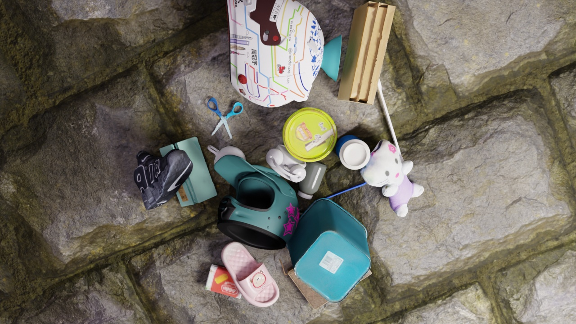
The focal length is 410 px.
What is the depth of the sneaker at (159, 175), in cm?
115.0
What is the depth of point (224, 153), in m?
1.135
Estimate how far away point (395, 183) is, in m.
1.096
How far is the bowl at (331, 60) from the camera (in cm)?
109.4
